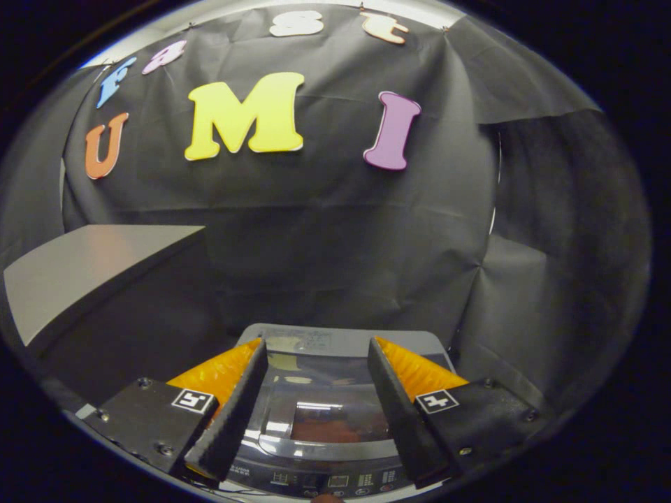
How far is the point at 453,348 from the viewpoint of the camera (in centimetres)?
56.2

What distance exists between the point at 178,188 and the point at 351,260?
0.499 metres

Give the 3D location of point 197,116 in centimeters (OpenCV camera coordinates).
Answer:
(-32.8, -38.4, 36.8)

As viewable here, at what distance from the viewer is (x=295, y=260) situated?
0.555 m

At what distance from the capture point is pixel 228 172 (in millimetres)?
448

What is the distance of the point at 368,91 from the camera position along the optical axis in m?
0.385

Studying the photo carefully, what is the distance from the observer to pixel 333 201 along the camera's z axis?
49.9 cm

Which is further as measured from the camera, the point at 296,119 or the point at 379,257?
the point at 379,257

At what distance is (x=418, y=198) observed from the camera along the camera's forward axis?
49.9cm

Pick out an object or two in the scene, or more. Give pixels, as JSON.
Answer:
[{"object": "washing machine", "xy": [330, 419]}, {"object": "grey counter", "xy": [92, 269]}]

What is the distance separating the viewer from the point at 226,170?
1.460ft

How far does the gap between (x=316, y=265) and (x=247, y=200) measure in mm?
252

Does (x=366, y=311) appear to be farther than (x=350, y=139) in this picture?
Yes

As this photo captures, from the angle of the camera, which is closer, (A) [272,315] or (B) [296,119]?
(B) [296,119]

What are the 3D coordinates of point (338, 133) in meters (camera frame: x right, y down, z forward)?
(0.011, -0.298, 0.430)

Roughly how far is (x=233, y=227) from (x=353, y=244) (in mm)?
297

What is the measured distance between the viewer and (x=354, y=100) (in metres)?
0.396

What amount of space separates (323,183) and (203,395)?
1.589 ft
